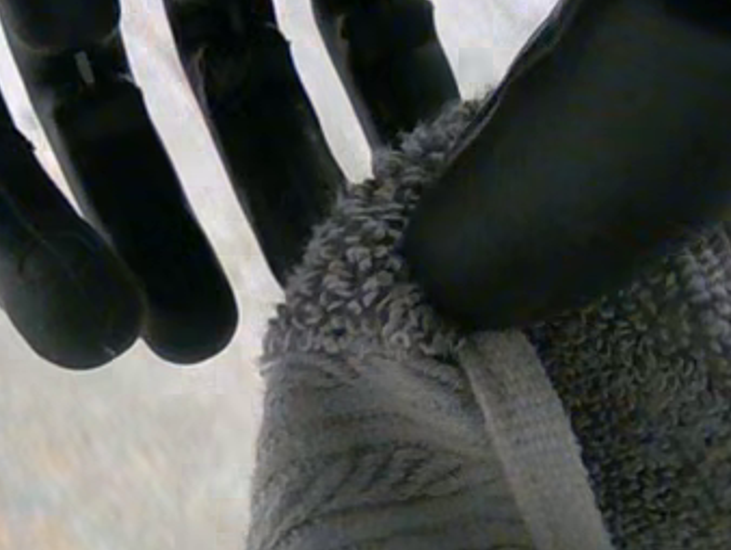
the spot at pixel (236, 380) depth from viewpoint ... 68 centimetres
direct distance the spot at pixel (167, 395)–the spot at pixel (184, 115) ... 25 centimetres
measured depth of the spot at pixel (9, 380) ... 66 centimetres
the spot at pixel (169, 486) distance from lens ... 65 centimetres
